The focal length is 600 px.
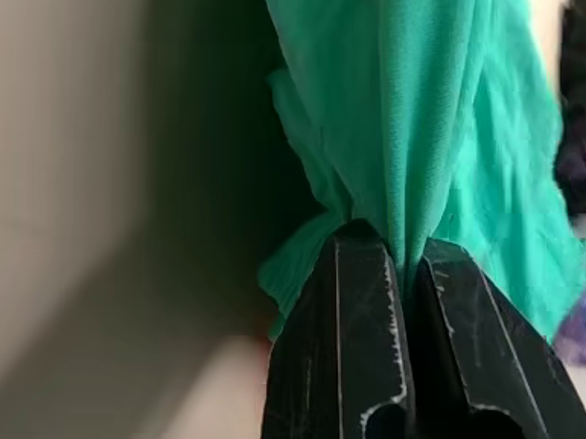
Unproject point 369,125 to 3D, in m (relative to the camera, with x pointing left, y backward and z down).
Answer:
(-0.011, -0.086, -0.014)

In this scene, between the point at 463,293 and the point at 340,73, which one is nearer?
the point at 463,293

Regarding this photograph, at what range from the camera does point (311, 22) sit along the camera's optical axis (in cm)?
9.3

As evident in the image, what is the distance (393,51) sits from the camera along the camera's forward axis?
7.9cm

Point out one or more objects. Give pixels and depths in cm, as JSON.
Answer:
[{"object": "cloth", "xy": [398, 32], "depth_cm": 7.9}]

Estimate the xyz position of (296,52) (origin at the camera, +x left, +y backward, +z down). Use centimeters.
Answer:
(-0.1, -9.4, -2.6)

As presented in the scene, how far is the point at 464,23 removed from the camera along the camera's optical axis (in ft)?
0.264

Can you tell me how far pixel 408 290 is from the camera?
76 mm

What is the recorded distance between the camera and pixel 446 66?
0.080 meters

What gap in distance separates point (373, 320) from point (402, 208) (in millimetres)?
19

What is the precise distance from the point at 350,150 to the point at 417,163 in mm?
12

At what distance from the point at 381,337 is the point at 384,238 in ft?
0.065

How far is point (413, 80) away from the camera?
79 millimetres

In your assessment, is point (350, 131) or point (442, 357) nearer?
point (442, 357)

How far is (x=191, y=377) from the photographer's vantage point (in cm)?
12.5

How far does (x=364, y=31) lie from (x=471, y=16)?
0.052 ft

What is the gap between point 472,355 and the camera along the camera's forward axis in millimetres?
63
